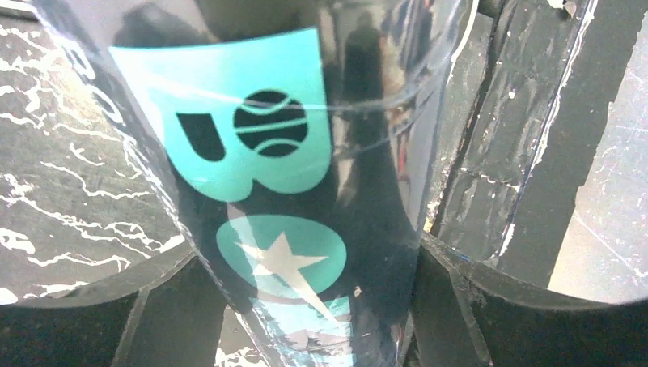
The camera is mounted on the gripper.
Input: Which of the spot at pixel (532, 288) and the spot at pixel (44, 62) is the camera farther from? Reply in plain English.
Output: Out of the spot at pixel (532, 288) and the spot at pixel (44, 62), the one further from the camera is the spot at pixel (44, 62).
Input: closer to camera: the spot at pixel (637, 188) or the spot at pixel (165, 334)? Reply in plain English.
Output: Comparing the spot at pixel (637, 188) and the spot at pixel (165, 334), the smaller distance from the camera belongs to the spot at pixel (165, 334).
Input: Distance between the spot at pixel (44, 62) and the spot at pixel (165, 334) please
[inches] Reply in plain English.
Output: The spot at pixel (44, 62) and the spot at pixel (165, 334) sit about 10.9 in from each other.
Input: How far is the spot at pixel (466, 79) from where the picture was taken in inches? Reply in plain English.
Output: The depth of the spot at pixel (466, 79) is 12.3 in.
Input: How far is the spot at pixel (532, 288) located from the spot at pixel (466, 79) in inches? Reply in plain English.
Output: In the real scene, the spot at pixel (532, 288) and the spot at pixel (466, 79) are separated by 10.7 in, point to point.
